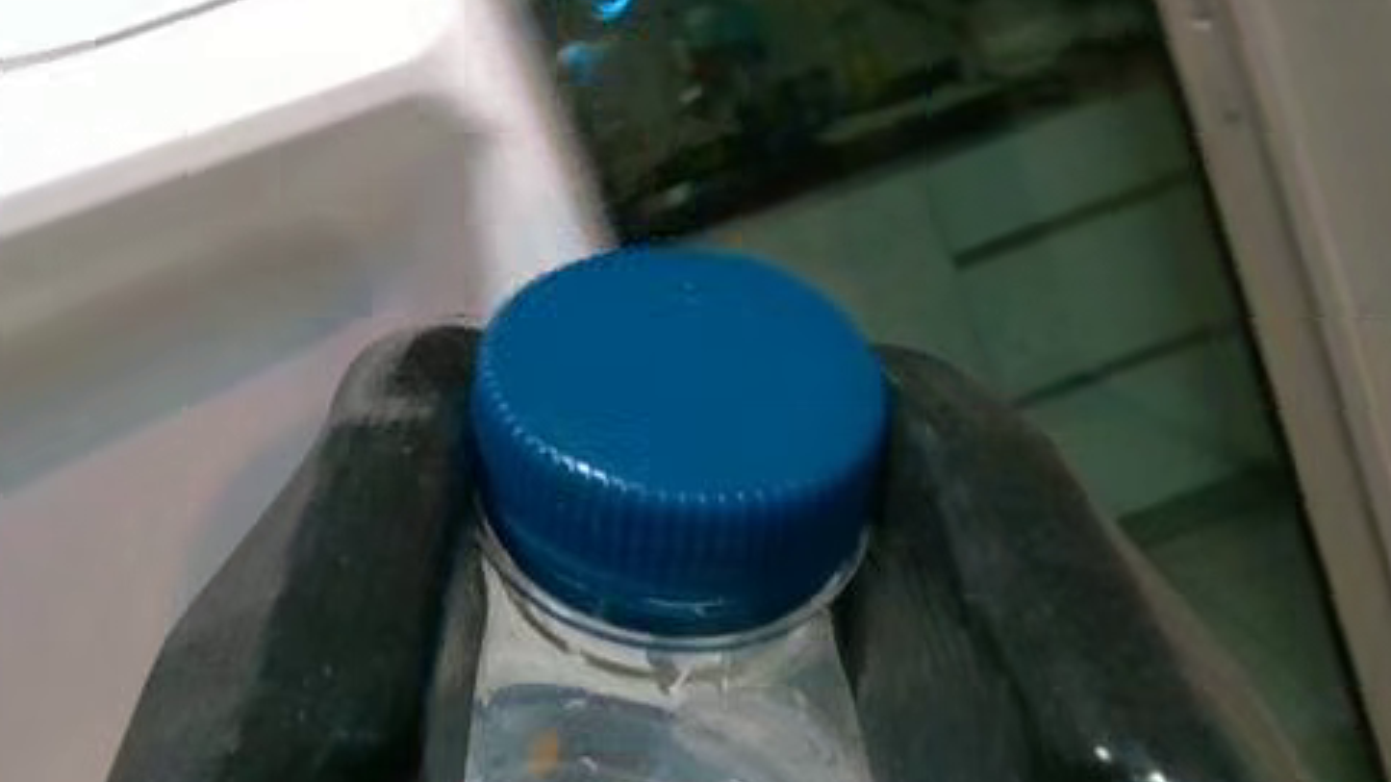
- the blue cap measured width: 2.6 cm
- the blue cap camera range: 7.5 cm
